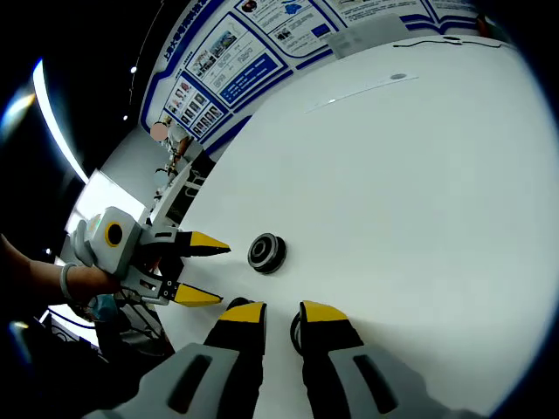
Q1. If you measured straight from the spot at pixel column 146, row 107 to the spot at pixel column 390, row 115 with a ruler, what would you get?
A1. 4.29 m

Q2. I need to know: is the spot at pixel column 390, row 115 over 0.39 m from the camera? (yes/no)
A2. no

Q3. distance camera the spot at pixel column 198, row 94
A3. 2.19 m

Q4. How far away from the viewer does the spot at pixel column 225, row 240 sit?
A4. 0.30 m

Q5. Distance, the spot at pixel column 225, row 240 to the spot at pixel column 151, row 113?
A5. 4.14 m

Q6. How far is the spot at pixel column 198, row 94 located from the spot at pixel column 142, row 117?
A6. 1.92 m

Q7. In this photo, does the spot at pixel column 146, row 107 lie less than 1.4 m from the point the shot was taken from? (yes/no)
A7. no

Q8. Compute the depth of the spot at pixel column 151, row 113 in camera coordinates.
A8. 2.67 m

